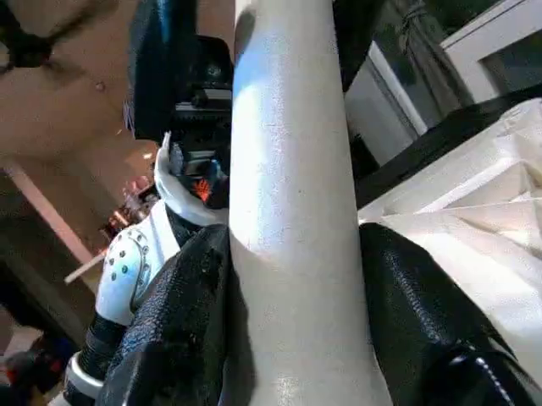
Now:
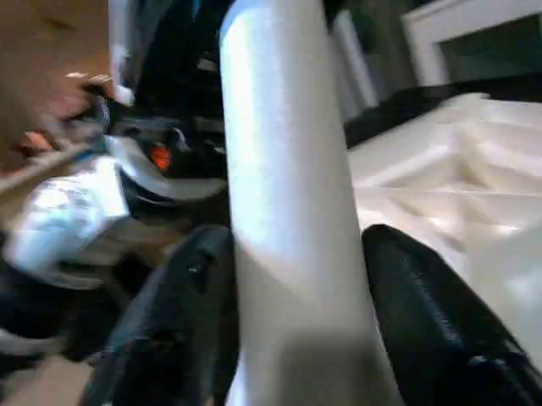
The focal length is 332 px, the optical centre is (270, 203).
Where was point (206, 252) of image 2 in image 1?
on the gripper
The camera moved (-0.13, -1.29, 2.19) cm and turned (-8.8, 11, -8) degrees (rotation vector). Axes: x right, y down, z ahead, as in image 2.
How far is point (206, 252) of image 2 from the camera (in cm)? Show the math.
Match in image 1: it moves with the camera, so can't triangulate
Depth by eye ≈ 8.1 cm
